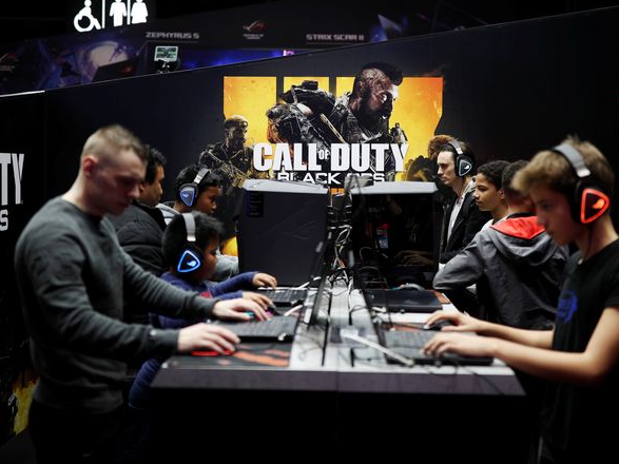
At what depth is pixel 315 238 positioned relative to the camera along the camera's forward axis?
10.1ft

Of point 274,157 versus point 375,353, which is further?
point 274,157

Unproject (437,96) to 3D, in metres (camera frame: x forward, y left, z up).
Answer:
(5.64, -0.96, 1.02)

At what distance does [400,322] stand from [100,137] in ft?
3.69

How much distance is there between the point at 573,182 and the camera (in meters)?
1.85

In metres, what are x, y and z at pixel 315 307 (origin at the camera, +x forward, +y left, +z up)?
(2.40, -0.02, -0.24)

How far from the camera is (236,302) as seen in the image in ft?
7.92

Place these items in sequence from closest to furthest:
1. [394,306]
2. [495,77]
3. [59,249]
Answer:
[59,249], [394,306], [495,77]

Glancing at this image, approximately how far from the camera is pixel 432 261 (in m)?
2.95

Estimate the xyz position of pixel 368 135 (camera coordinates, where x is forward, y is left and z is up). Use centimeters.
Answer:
(573, -45, 74)

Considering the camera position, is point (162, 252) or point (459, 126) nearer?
point (162, 252)

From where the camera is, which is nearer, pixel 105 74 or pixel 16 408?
pixel 16 408

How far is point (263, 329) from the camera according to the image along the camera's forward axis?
221cm

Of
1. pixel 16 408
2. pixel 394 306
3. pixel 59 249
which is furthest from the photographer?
pixel 16 408

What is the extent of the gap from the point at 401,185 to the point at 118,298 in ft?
4.03

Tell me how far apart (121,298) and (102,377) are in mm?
233

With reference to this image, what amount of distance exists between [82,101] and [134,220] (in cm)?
238

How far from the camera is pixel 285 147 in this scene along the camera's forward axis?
5.76 m

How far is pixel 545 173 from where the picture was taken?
1.88 meters

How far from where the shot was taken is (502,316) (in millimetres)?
3287

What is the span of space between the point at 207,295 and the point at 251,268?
362 mm

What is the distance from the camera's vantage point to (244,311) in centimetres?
240

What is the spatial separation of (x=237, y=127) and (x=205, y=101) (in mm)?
316
